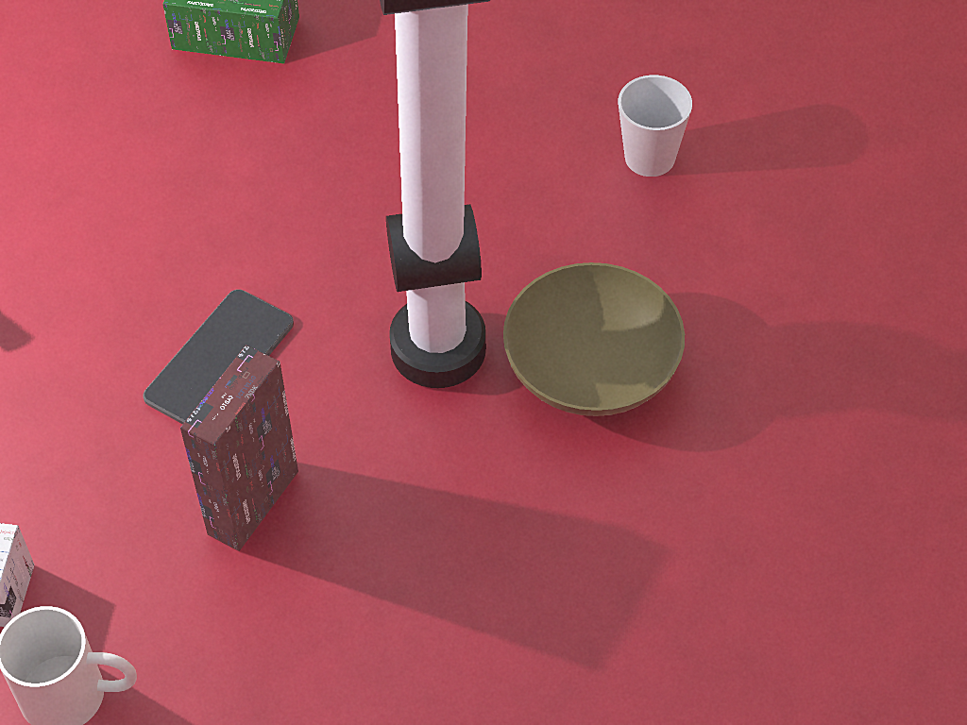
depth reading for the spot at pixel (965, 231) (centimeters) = 196
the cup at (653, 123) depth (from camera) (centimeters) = 202
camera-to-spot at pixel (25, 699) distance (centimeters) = 161
